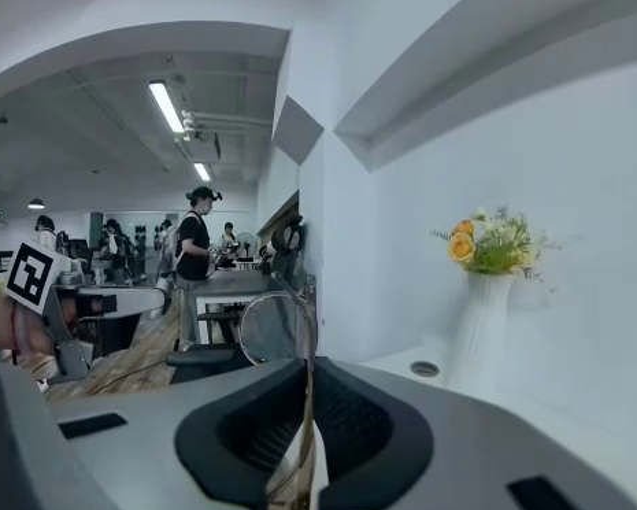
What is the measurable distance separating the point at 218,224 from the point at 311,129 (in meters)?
4.886

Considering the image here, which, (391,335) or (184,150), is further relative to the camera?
(184,150)

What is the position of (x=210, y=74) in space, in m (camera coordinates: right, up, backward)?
(-1.364, 2.303, -1.937)

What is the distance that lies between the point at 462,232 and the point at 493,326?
0.535 ft

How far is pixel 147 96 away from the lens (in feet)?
6.980

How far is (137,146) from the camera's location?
3562 millimetres

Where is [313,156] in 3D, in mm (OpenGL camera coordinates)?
(-24, 445, -884)

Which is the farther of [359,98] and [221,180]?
[221,180]

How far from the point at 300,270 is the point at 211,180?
508.4 cm

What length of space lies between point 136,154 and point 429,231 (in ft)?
20.186

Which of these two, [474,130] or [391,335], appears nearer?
[474,130]

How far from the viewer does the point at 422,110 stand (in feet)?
1.646

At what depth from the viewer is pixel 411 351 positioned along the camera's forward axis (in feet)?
1.636

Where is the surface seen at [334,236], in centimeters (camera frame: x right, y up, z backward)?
(6.1, 6.9, -75.7)

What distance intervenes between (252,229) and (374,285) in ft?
15.935

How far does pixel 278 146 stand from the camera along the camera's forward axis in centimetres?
106.3

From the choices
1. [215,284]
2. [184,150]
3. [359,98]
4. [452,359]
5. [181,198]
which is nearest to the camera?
[452,359]

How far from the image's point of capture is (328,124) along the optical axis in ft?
2.409

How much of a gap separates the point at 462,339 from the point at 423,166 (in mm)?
460

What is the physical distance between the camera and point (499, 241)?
241 millimetres

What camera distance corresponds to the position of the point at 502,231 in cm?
24.2

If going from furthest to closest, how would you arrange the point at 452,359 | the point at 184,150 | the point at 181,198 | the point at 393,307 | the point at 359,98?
the point at 181,198 → the point at 184,150 → the point at 393,307 → the point at 359,98 → the point at 452,359

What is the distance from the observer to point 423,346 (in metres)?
0.524
